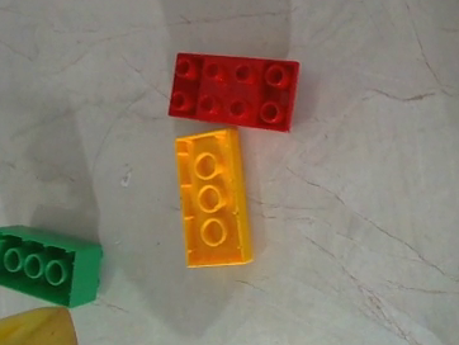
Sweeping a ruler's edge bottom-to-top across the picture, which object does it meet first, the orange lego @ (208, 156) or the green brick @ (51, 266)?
the green brick
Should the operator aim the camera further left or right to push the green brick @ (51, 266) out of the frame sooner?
right
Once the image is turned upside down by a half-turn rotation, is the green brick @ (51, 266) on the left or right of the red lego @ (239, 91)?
right
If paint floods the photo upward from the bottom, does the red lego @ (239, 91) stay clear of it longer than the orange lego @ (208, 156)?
yes
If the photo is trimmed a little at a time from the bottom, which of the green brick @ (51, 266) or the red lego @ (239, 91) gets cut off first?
the green brick
